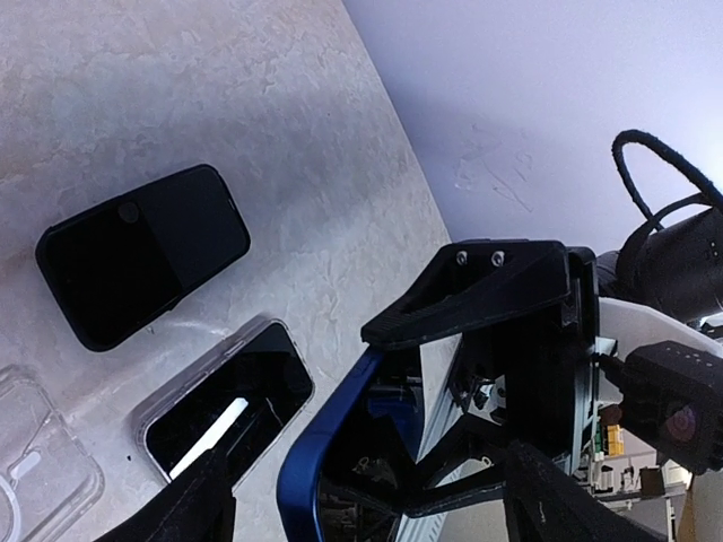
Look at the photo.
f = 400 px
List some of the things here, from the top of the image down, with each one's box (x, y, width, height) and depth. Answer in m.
black smartphone: [36, 165, 215, 186], 0.200 m
black smartphone: [139, 321, 175, 165], 0.256 m

